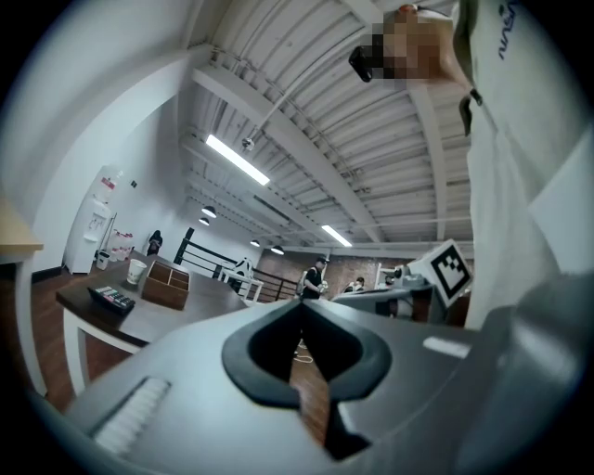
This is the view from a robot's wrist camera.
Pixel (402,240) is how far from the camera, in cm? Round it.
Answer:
372
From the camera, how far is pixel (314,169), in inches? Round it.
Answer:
81
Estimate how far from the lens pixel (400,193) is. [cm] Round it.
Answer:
223
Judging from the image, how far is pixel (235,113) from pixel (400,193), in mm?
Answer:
3207
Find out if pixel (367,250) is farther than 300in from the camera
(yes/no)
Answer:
no
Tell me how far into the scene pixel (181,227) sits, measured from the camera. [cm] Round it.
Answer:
468
